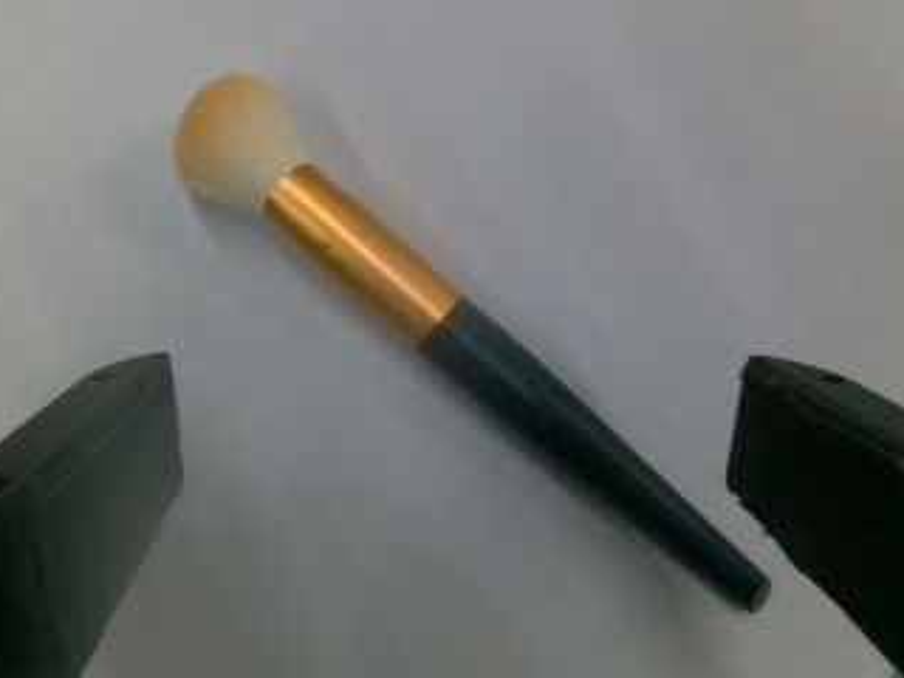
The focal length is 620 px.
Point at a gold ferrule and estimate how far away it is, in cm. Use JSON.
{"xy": [317, 213], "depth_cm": 13.4}
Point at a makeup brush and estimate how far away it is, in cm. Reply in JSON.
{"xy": [241, 162], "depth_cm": 13.2}
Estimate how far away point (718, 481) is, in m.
0.144
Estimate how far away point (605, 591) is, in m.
0.144
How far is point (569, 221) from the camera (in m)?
0.149
